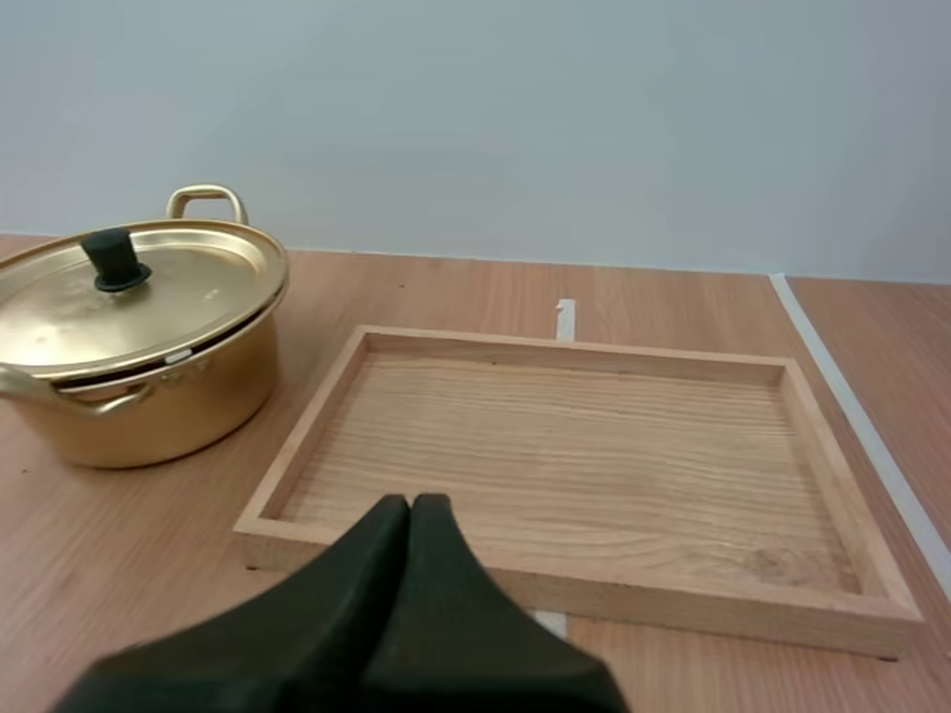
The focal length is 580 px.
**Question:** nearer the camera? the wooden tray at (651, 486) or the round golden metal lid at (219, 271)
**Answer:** the wooden tray

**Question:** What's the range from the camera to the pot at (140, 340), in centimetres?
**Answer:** 26.2 centimetres

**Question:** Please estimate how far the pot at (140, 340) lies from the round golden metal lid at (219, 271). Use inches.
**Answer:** 2.9 inches

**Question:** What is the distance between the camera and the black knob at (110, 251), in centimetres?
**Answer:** 28.6 centimetres

